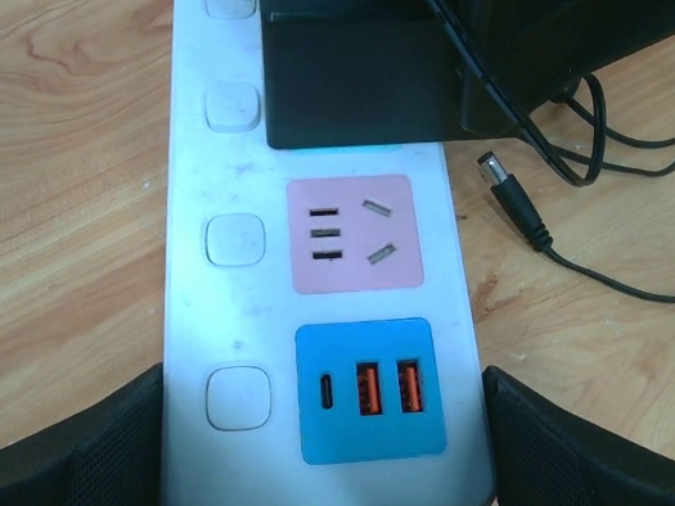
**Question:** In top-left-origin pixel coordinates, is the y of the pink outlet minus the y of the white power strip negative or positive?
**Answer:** Negative

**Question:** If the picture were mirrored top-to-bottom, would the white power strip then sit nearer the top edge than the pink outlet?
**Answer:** Yes

